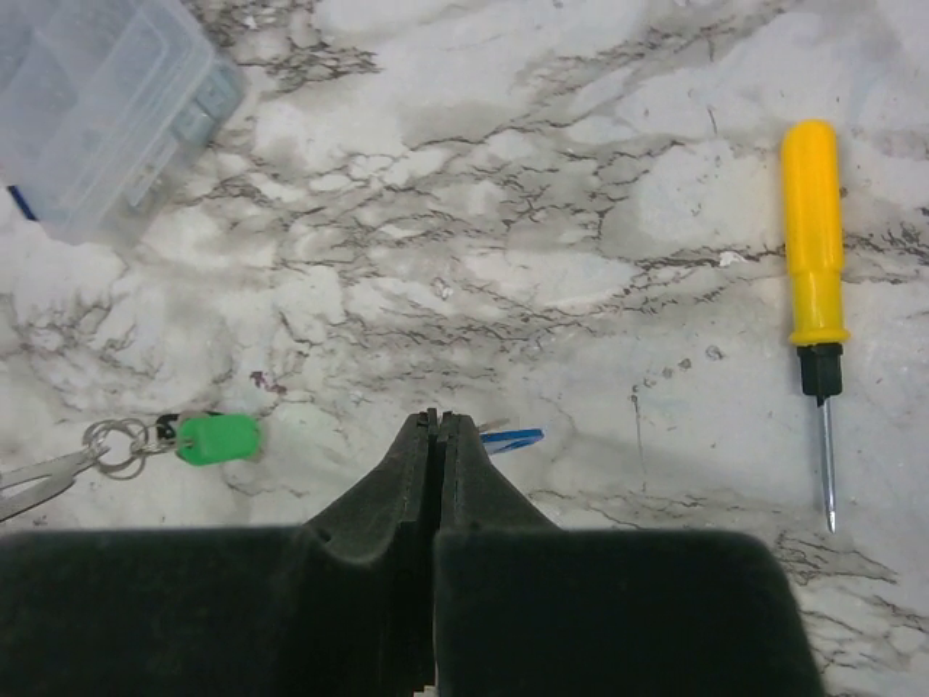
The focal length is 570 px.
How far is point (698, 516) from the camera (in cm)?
22.5
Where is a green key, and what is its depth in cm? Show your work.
Location: (219, 439)
Edges: (218, 414), (218, 463)
Apparent span = 463 - 414 = 49 px
Physical span ≈ 2.3 cm
Depth = focal length · physical span / apparent span = 570 · 2.3 / 49 = 26.8 cm
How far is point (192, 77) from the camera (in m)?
0.28
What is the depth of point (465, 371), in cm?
26.2
